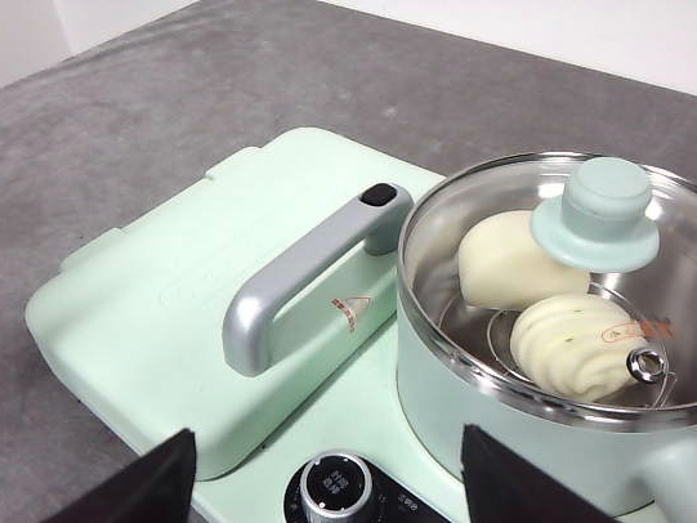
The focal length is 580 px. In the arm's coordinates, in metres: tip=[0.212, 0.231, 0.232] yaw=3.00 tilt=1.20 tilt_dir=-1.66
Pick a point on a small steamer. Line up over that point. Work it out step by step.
Small steamer: pixel (548, 401)
Where the gripper would land: below the image
Gap right in the image: about 0.070 m
Gap up in the image: about 0.061 m
Image right, in the arm's axes = (cos(yaw), sin(yaw)) = (cos(3.00), sin(3.00)) = (-0.990, 0.141)
Image up, in the arm's axes = (-sin(yaw), cos(yaw)) = (-0.141, -0.990)
Move = gap right * image right + gap up * image up = 0.070 * (-0.990, 0.141) + 0.061 * (-0.141, -0.990) = (-0.078, -0.051) m
Goal = tip + move = (0.212, 0.231) + (-0.078, -0.051) = (0.134, 0.180) m
Length of the move = sqrt((-0.078)^2 + (-0.051)^2) = 0.093 m
Lined up already (within 0.02 m)? 0.093 >= 0.02, so no
